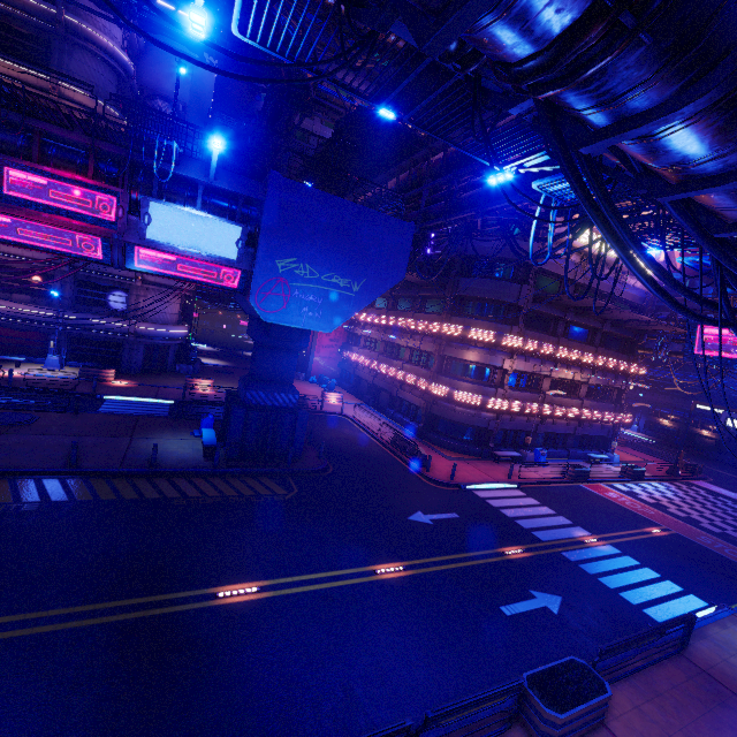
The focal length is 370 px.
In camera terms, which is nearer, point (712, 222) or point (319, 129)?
point (712, 222)

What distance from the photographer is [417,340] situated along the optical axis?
107 feet

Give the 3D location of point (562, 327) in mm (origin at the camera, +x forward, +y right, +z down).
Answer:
(29953, 15772, -3323)

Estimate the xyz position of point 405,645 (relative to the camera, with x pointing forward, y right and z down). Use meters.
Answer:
(9.95, 1.01, 7.48)

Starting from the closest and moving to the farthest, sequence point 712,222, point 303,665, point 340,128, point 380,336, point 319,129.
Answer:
point 712,222
point 303,665
point 340,128
point 380,336
point 319,129

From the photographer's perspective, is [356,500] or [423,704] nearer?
[423,704]

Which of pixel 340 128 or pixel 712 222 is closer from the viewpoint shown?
pixel 712 222

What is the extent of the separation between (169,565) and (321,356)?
118 feet

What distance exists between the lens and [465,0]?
242cm

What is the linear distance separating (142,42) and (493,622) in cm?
5300

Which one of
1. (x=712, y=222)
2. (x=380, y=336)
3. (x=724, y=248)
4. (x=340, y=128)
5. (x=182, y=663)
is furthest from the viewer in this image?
(x=380, y=336)

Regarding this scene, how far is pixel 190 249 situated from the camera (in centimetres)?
1445

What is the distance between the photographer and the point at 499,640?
10.8 metres

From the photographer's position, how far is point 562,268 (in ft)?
92.3

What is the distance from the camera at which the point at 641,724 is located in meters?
8.79

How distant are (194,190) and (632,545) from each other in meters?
26.3

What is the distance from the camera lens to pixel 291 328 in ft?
63.0

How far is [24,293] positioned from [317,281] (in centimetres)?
2716

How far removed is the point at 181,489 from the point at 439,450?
58.6 ft

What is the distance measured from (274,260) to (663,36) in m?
14.8

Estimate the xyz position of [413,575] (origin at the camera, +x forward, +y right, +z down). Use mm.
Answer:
(12945, 1598, 7262)

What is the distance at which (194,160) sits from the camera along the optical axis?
14109mm

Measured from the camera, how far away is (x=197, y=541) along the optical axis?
12453mm
